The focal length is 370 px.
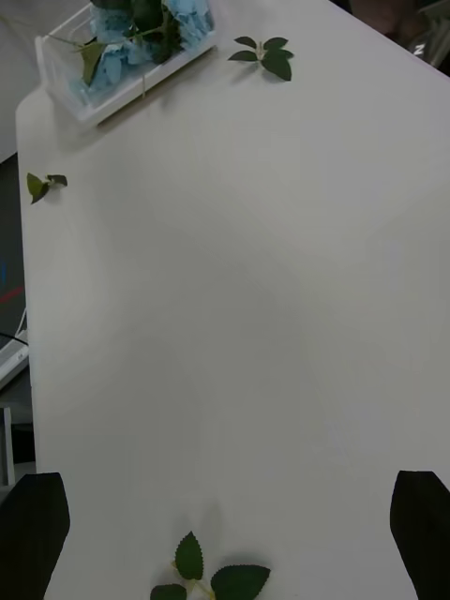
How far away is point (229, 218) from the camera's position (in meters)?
0.535

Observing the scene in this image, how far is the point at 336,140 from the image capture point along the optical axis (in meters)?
0.523

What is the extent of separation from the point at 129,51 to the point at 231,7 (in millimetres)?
246

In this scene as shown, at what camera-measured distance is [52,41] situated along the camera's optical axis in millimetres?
827

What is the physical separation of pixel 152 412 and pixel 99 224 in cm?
35.8

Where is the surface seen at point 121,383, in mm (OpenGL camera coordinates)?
(-130, -109, -483)

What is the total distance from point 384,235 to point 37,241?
1.981ft

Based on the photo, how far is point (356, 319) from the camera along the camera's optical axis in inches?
15.83

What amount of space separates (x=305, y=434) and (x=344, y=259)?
206 millimetres

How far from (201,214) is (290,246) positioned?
0.160m

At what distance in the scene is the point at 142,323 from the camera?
514 millimetres

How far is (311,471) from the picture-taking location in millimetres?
355

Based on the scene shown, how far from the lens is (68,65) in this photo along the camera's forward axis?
2.798ft

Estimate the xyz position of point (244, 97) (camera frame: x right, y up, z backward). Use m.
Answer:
(0.042, 0.361, -0.646)

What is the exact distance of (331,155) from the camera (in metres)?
0.515

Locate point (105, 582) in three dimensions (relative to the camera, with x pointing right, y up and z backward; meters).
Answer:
(-0.121, -0.296, -0.383)

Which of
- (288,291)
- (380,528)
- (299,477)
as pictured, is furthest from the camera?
(288,291)

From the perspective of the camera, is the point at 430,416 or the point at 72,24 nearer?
the point at 430,416

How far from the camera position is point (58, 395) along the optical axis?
1.695ft

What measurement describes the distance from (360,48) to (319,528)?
0.680 metres

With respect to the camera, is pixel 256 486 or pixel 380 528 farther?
pixel 256 486

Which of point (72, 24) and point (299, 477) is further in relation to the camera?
point (72, 24)

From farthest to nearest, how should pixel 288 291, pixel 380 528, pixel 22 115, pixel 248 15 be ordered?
pixel 22 115 → pixel 248 15 → pixel 288 291 → pixel 380 528
